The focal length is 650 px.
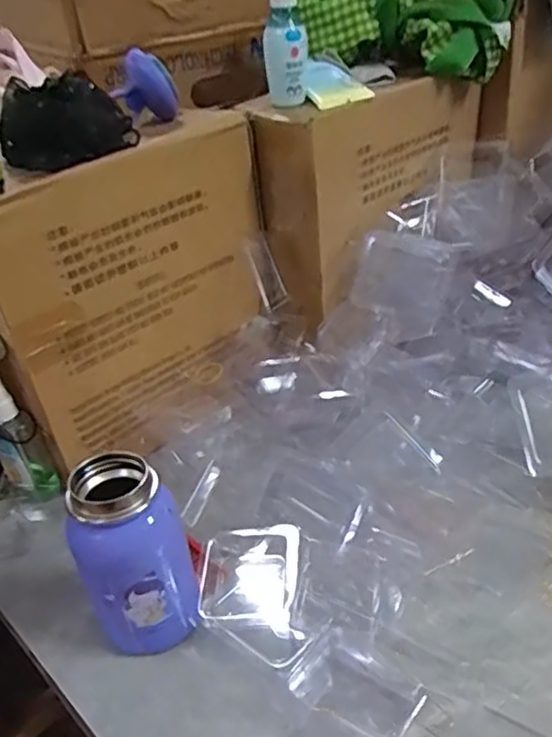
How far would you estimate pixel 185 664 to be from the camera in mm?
439

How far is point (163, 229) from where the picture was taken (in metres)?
0.605

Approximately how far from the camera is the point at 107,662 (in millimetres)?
452

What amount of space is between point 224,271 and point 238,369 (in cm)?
10.2

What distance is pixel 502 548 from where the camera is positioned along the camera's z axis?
50.3 cm

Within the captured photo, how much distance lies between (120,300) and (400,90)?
1.132ft

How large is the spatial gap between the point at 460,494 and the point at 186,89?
0.567 m

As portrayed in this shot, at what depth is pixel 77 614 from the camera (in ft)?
1.629

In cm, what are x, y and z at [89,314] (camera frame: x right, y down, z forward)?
(-16.1, -4.3, 57.5)

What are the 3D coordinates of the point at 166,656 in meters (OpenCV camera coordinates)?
(-0.081, 0.211, 0.446)

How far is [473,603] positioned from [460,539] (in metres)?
0.063

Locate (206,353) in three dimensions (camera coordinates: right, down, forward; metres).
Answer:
(-0.072, -0.012, 0.681)

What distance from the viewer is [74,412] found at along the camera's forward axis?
585 mm

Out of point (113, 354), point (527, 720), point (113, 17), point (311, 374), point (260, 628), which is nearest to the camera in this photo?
point (527, 720)

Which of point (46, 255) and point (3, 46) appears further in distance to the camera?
point (3, 46)

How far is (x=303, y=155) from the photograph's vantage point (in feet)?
2.026

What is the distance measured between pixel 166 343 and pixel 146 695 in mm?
334

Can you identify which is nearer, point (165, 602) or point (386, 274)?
point (165, 602)

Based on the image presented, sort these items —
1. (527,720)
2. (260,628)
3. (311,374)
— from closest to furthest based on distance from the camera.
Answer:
(527,720) → (260,628) → (311,374)

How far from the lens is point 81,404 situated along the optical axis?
1.934ft

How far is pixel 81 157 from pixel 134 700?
1.386ft

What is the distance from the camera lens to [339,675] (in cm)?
41.0

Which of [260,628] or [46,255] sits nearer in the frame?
[260,628]
